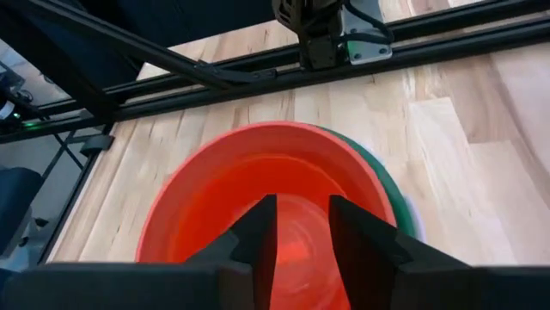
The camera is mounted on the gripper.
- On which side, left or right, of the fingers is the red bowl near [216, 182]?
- Left
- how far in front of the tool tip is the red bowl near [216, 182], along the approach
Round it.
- 8 cm
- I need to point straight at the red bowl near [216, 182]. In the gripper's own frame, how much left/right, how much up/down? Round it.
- Left 5 cm and down 3 cm
